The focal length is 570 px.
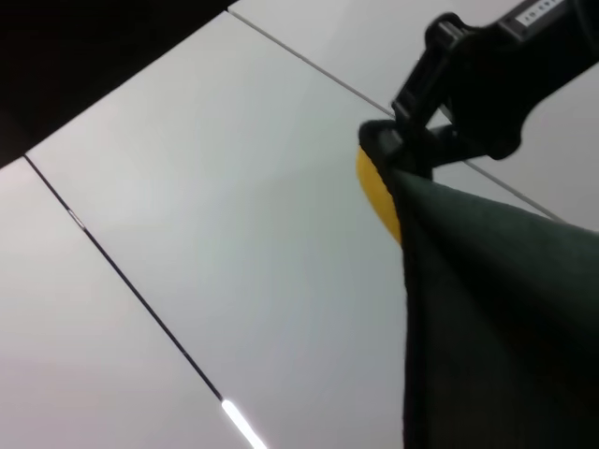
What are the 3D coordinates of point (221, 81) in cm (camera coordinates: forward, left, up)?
(78.0, 9.8, 19.8)

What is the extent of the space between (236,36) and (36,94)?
0.84m

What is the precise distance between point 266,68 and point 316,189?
220mm

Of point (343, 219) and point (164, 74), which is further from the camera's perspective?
point (164, 74)

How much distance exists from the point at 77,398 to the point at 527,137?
0.57 m

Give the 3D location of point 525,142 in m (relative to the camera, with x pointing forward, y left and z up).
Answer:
(0.660, -0.266, 0.097)

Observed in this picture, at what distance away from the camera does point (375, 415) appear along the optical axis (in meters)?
0.53

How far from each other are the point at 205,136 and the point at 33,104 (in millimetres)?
907

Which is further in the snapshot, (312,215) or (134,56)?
(134,56)

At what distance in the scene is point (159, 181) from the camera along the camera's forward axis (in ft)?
2.30

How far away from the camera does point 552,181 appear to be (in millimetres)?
628

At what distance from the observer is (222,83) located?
30.60 inches

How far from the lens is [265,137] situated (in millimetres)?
715

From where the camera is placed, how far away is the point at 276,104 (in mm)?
744

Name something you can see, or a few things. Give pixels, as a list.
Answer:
- towel (487, 310)

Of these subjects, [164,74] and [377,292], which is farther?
[164,74]

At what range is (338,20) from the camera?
82.1 cm

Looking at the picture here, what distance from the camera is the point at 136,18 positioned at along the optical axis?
1.52 meters
